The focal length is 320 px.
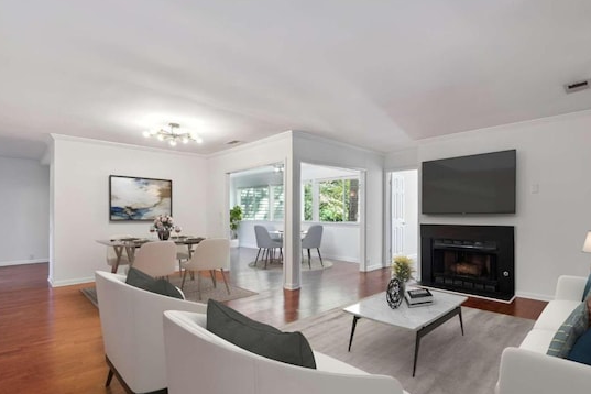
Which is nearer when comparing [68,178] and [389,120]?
[389,120]

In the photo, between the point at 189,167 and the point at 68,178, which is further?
the point at 189,167

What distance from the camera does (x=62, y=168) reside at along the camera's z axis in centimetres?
532

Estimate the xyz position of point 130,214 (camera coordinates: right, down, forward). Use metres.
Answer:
(-3.05, 0.33, 6.03)

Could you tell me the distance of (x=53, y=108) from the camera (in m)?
3.96

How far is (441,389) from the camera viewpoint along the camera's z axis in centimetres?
208

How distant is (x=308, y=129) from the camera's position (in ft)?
16.0

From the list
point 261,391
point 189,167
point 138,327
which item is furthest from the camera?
point 189,167

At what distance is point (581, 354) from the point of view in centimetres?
130

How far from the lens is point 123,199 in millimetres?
5952

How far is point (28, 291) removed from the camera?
4.87 metres

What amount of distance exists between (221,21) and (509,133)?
14.0 feet

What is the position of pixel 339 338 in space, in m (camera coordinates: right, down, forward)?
(0.41, 1.32, 2.94)

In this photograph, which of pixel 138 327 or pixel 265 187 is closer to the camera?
pixel 138 327

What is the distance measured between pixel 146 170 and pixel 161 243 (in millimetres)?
2589

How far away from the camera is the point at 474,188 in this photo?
473 centimetres

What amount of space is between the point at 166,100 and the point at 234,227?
25.0ft

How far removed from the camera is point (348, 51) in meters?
2.51

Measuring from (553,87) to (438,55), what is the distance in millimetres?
1582

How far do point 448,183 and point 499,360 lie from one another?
3.08 meters

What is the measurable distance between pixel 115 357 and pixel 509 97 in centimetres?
427

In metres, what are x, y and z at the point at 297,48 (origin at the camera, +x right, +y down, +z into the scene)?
(0.02, -1.11, 2.48)

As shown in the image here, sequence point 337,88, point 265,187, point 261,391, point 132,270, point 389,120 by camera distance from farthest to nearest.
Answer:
point 265,187 → point 389,120 → point 337,88 → point 132,270 → point 261,391
